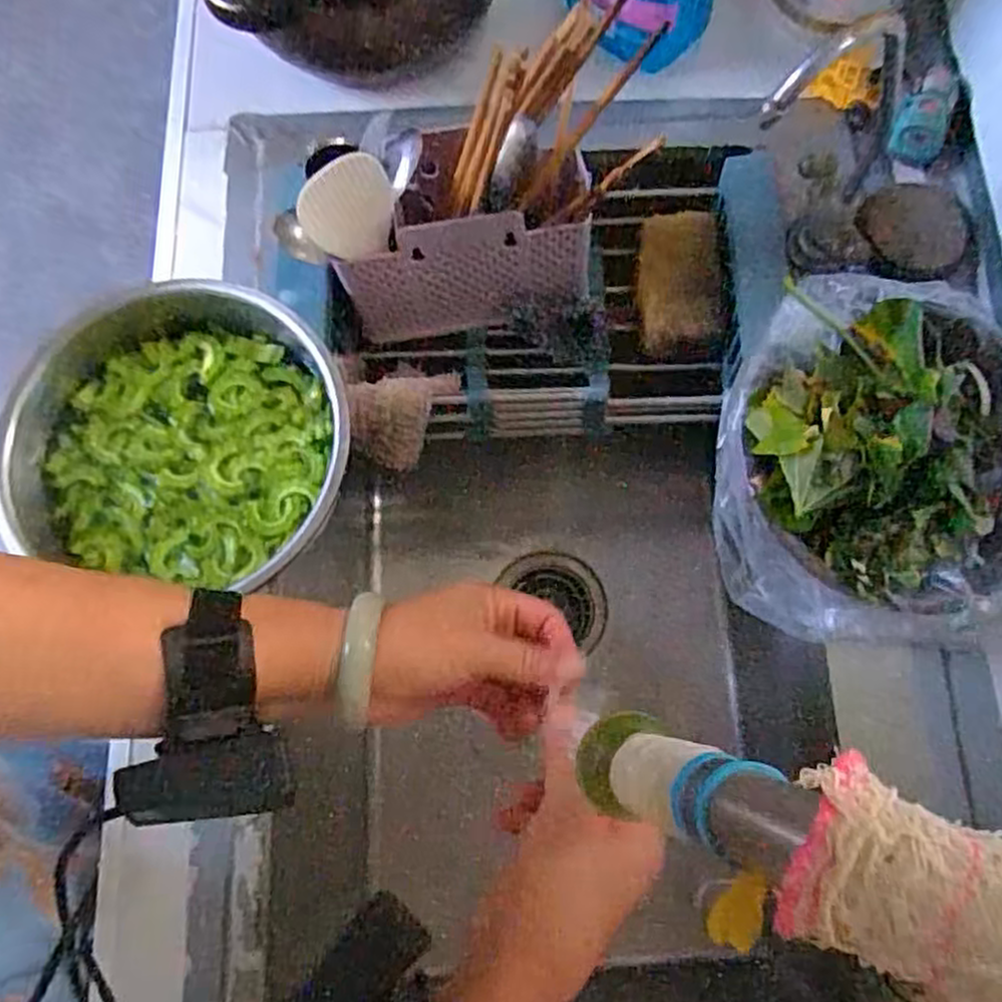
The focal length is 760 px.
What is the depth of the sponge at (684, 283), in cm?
61.4
